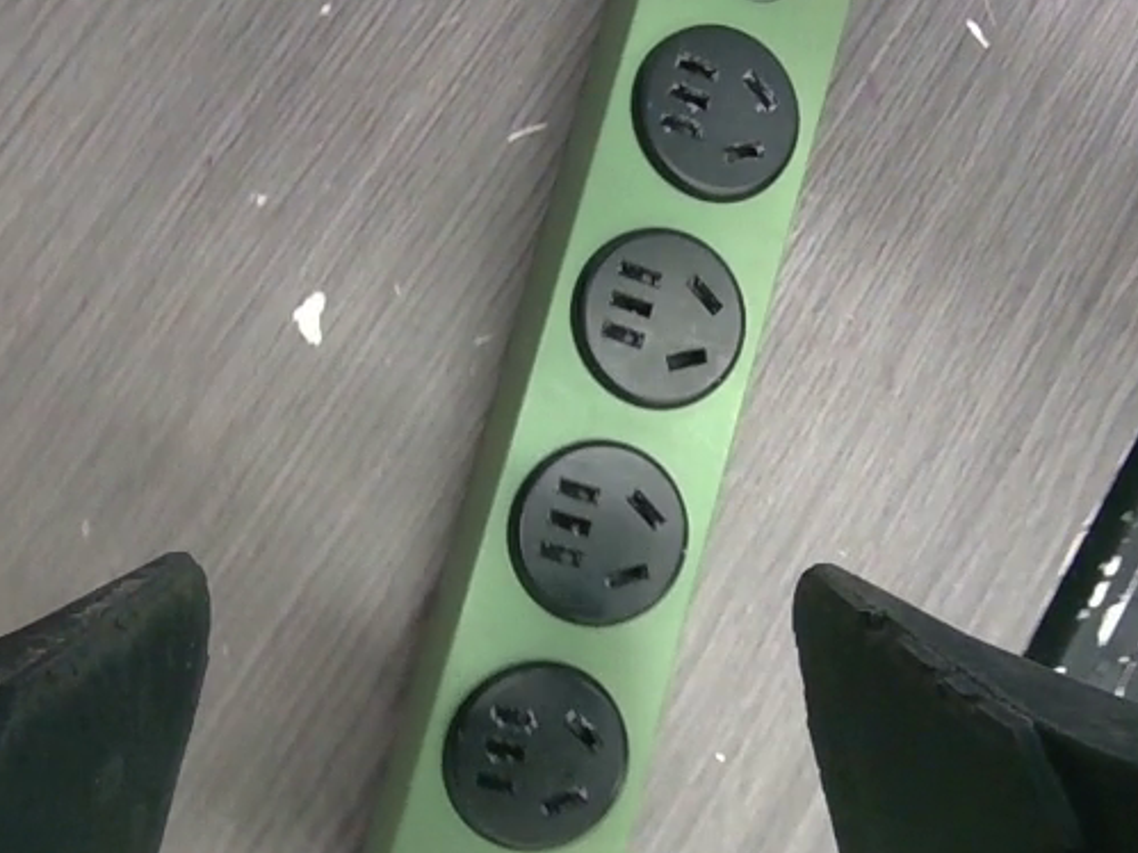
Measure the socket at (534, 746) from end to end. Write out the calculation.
Real span ≈ 3.6 cm
Endpoints: (534, 664), (534, 851)
Apparent span = 851 - 664 = 187 px
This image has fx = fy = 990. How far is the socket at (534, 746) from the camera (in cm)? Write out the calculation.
Depth = focal length · real span / apparent span = 990 · 3.6 / 187 = 19.1 cm
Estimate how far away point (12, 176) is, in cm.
19.8
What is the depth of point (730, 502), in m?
0.232
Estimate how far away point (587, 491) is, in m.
0.193
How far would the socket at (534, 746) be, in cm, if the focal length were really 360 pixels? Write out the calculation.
Depth = focal length · real span / apparent span = 360 · 3.6 / 187 = 6.9 cm
